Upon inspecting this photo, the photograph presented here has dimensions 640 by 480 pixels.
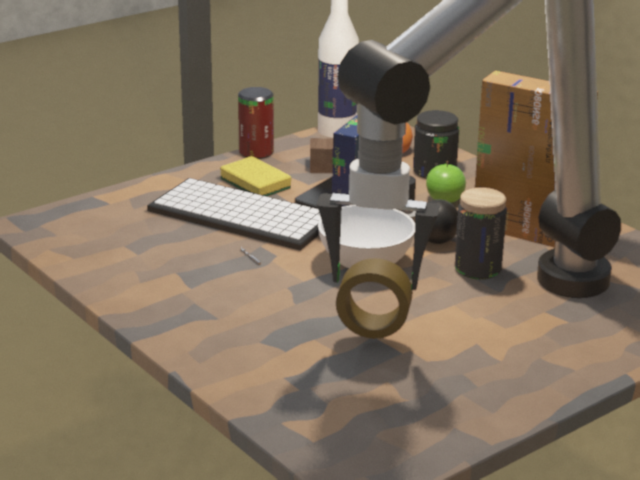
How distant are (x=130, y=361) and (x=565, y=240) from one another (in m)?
1.567

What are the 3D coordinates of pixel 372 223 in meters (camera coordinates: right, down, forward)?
(0.086, -0.027, 2.198)

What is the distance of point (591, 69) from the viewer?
6.221 feet

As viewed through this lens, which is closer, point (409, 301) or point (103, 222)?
point (409, 301)

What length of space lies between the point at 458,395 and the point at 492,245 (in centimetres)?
33.9

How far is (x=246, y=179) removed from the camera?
7.785ft

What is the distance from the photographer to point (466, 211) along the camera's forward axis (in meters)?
2.066

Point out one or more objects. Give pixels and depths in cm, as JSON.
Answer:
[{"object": "bowl", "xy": [372, 234], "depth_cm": 219.6}]

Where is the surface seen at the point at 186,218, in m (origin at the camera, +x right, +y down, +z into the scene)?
(-0.225, -0.036, 2.272)

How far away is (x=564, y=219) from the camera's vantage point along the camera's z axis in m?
2.025

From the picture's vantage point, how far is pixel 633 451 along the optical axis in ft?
9.883

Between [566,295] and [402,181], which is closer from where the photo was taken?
[402,181]

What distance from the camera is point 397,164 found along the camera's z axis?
1.799 m

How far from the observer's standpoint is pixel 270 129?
249.8 cm

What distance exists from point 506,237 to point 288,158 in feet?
1.598

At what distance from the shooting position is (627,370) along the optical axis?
1.877m

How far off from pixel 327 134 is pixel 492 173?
0.495m
